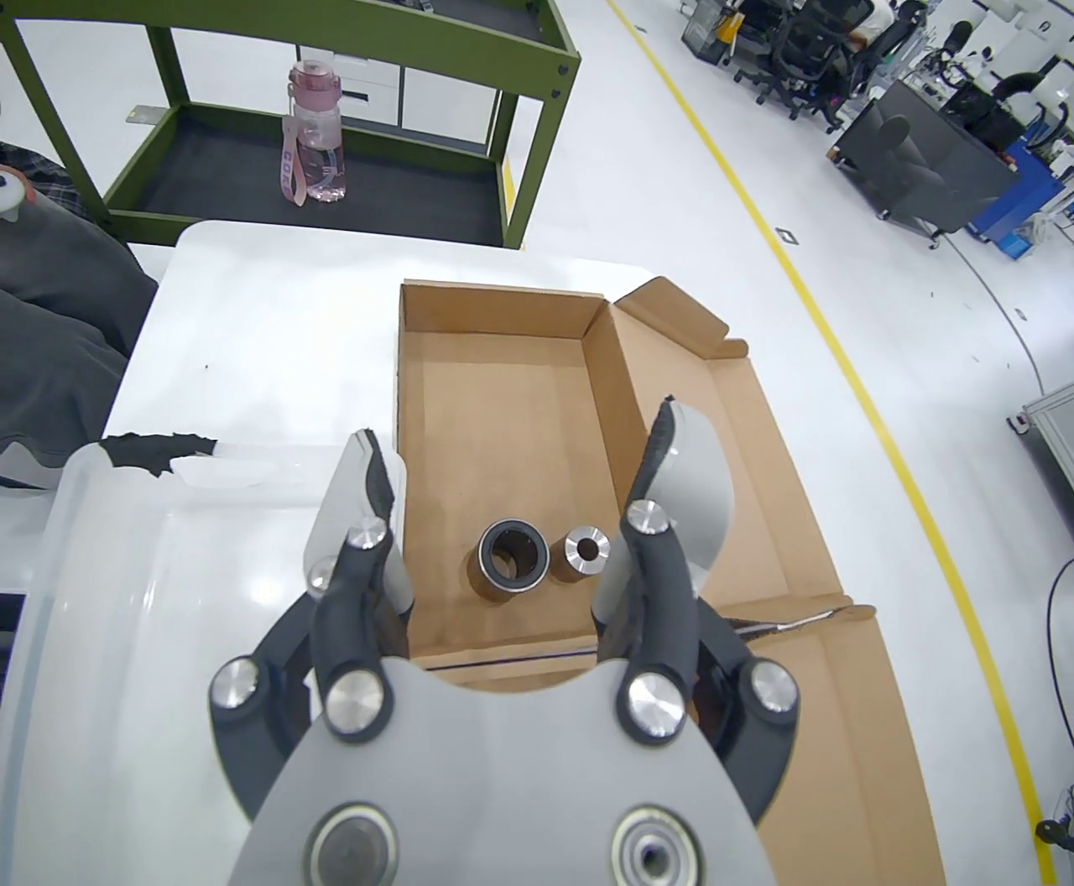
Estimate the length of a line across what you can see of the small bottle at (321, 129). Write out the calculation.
Physical size ≈ 7.2 cm
Edge pixels: (297, 131), (341, 129)
Apparent size = √((341 - 297)² + (131 - 129)²) = 44 px
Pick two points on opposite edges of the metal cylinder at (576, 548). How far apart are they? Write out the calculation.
Physical size ≈ 3.7 cm
Edge pixels: (571, 530), (586, 576)
Apparent size = √((586 - 571)² + (576 - 530)²) = 48 px
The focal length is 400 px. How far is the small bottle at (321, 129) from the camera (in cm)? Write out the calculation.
Depth = focal length · physical size / apparent size = 400 · 7.2 / 44 = 65.5 cm
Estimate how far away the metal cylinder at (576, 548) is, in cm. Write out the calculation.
Depth = focal length · physical size / apparent size = 400 · 3.7 / 48 = 30.8 cm
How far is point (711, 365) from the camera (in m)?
0.541
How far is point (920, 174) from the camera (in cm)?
229.0
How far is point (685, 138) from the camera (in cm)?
230.1
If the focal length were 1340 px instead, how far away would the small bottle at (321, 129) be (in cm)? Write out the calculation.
Depth = focal length · physical size / apparent size = 1340 · 7.2 / 44 = 219.3 cm
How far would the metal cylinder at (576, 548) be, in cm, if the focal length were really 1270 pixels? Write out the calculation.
Depth = focal length · physical size / apparent size = 1270 · 3.7 / 48 = 97.9 cm
